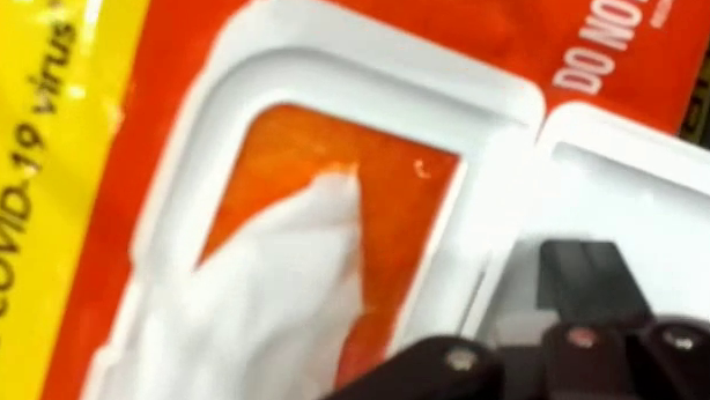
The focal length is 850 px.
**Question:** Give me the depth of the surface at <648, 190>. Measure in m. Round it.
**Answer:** It's 0.16 meters away.

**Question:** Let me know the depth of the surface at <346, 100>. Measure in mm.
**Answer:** About 139 millimeters from the camera.

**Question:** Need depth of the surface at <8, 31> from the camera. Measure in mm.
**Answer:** Roughly 132 millimeters.

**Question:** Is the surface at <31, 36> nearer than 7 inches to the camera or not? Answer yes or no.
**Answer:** yes

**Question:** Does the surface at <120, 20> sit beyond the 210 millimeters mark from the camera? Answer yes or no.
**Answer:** no

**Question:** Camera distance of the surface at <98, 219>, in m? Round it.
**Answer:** 0.14 meters.

